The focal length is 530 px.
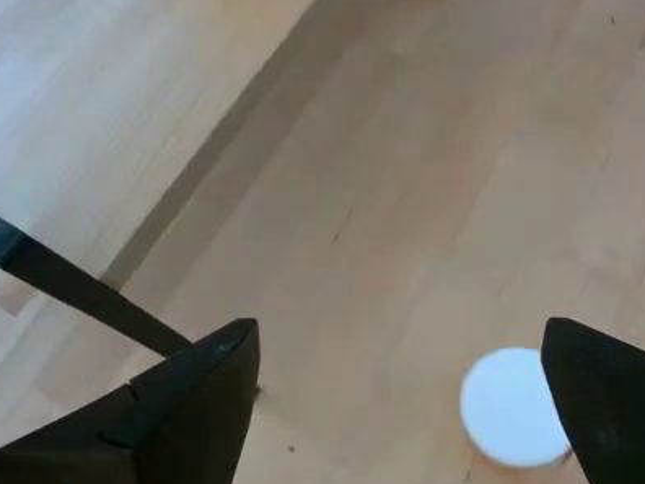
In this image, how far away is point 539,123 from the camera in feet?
1.115

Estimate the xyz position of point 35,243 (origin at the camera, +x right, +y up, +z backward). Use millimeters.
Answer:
(-76, -1, -142)

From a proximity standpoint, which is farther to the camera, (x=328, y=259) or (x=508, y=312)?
(x=328, y=259)

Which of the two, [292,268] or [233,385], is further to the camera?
[292,268]

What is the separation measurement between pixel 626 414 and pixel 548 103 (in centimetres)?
31.4

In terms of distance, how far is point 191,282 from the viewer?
0.333 metres

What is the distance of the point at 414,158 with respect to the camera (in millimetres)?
346

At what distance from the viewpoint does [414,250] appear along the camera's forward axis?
31.3 cm

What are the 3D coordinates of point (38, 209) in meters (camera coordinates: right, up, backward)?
(-0.096, 0.011, -0.182)

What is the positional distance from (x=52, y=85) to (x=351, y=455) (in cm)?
21.5

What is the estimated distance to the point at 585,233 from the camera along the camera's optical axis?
0.296 m

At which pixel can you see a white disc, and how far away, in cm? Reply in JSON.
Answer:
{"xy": [515, 406], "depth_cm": 19.5}

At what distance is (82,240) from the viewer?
0.172m

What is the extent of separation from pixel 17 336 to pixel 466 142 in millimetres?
316

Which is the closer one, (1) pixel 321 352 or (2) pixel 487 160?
(1) pixel 321 352

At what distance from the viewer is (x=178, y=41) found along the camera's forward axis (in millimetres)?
216

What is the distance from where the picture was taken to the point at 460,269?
0.301m

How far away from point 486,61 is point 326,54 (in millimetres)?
120
